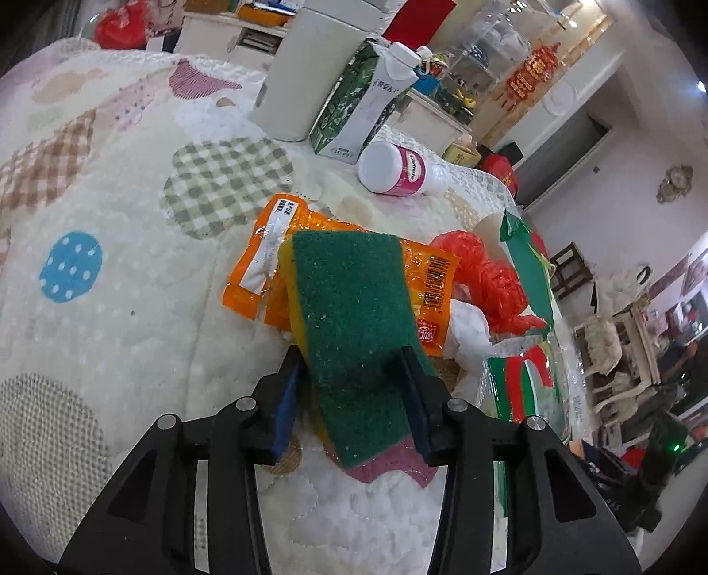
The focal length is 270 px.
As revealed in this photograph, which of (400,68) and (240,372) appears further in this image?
(400,68)

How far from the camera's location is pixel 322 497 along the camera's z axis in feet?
0.313

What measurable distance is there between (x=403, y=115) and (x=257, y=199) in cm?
167.0

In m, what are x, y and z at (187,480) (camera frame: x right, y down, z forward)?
(-0.045, 0.053, 0.052)

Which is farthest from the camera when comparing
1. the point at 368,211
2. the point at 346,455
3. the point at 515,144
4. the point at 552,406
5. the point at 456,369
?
the point at 515,144

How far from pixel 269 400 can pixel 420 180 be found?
0.238 meters

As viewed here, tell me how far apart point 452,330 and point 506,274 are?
0.072 metres

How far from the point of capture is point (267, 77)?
0.598 ft

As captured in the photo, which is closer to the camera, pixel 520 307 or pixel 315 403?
pixel 315 403

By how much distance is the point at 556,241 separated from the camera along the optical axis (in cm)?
253.7

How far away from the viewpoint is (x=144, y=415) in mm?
77

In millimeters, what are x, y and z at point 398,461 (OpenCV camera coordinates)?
(26, 91, 123)

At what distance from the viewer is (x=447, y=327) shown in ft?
0.508

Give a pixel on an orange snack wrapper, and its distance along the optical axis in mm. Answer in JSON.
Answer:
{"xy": [261, 266], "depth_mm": 130}

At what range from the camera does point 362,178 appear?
0.242 m

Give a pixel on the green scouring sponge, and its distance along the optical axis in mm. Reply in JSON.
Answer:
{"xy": [354, 319], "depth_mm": 108}

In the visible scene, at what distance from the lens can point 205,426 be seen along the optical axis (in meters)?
0.068

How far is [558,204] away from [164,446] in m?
3.863

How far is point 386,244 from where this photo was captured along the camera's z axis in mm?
124
